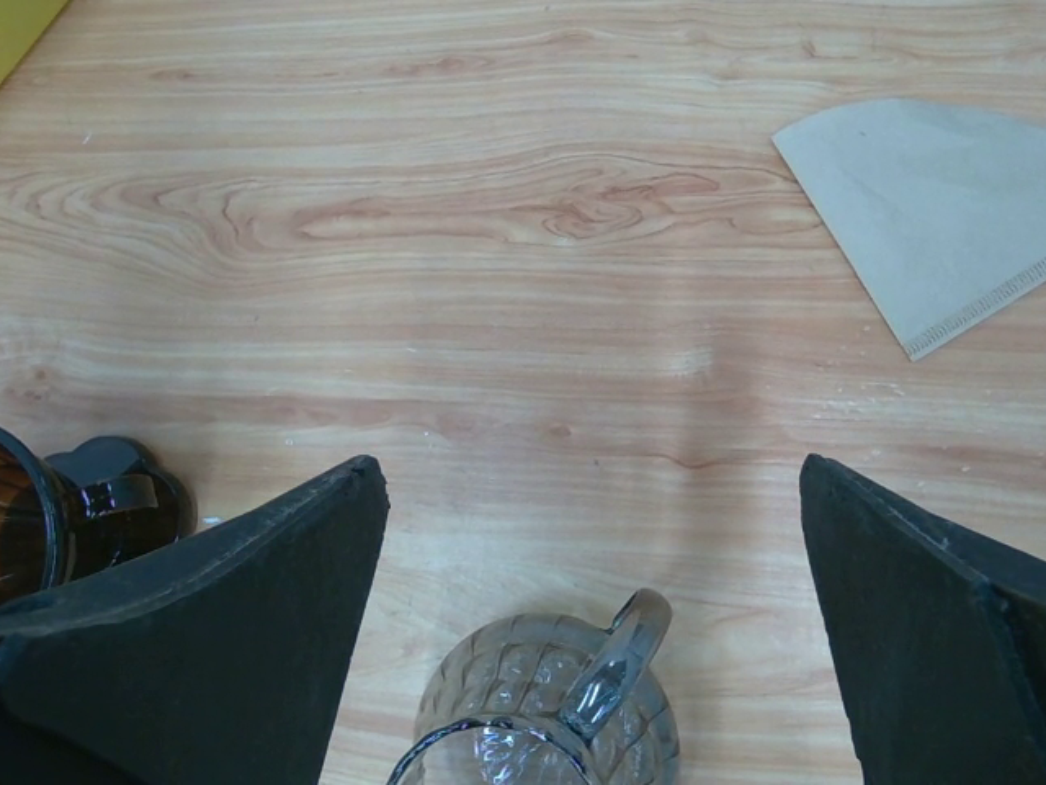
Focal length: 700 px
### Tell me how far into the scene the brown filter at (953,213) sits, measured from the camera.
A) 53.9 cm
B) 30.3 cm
B

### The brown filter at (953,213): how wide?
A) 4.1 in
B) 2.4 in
A

